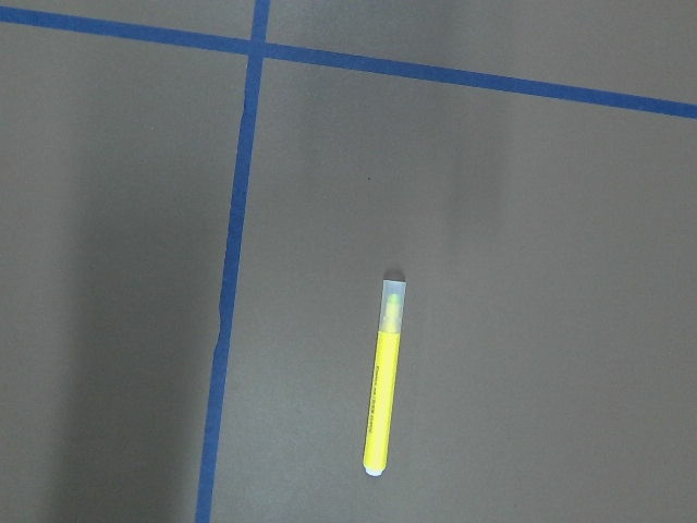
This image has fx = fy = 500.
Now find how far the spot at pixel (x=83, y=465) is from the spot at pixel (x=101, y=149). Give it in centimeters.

My estimate is 21.6 cm.

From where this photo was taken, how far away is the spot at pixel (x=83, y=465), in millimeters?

It's 343 mm away.

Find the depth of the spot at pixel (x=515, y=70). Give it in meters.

0.355 m or so.

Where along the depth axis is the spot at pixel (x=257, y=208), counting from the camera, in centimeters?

34.6 cm, roughly.

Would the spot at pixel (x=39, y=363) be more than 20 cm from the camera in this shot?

yes

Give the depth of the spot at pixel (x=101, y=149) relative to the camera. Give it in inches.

13.3 in, roughly.

